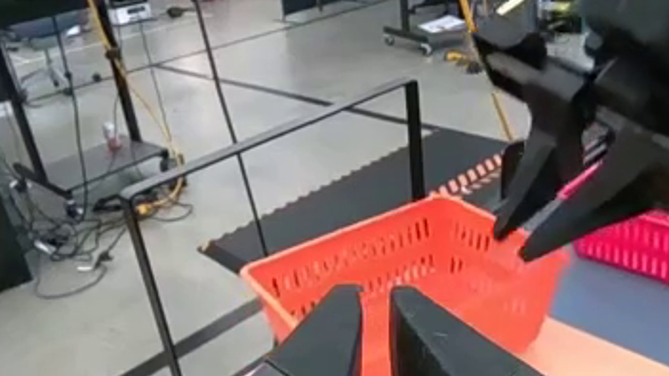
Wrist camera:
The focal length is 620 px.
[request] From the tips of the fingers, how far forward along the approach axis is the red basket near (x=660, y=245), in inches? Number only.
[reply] 12.9
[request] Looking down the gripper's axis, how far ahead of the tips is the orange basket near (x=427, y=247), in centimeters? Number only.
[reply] 27.9
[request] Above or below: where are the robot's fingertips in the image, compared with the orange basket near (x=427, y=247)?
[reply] below
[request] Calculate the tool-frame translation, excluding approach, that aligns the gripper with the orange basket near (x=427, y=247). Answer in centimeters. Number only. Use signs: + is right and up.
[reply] [+6.3, -10.4]
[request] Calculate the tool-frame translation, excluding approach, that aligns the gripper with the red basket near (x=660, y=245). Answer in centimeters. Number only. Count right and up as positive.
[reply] [+24.7, -12.3]
